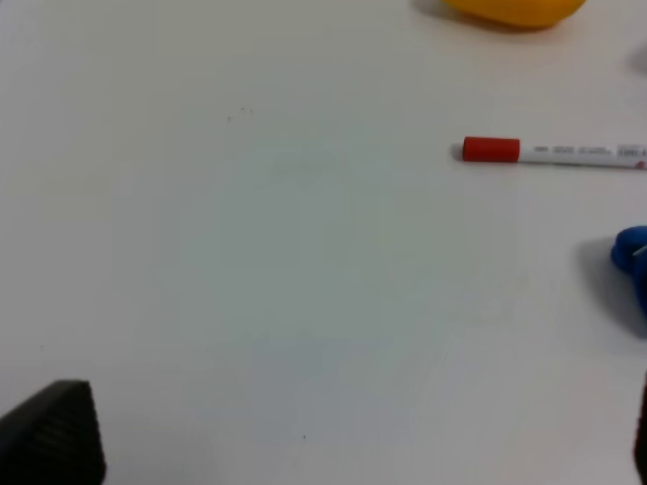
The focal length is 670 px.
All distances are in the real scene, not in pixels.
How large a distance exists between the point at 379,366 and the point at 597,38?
36.4cm

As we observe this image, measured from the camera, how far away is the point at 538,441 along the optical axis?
334mm

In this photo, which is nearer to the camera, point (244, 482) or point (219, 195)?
point (244, 482)

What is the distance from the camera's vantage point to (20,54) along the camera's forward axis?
1.748 feet

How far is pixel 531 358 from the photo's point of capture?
1.194 ft

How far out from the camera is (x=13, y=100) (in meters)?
0.497

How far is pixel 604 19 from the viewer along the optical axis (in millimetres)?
574

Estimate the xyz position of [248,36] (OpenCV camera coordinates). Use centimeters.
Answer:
(-6.1, -16.8, 55.1)

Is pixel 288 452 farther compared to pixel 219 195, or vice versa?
pixel 219 195

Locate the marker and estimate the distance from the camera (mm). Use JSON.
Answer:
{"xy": [565, 152], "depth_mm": 455}

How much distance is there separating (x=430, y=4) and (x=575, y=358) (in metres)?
0.350

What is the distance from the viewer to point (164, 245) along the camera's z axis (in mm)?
412

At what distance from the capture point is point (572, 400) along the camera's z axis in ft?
1.142

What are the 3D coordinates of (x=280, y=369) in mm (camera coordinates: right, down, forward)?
(-23, 68, 358)

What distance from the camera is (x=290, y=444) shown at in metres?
0.331

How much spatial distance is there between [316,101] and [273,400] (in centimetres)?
24.4

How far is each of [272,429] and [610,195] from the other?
0.887 ft
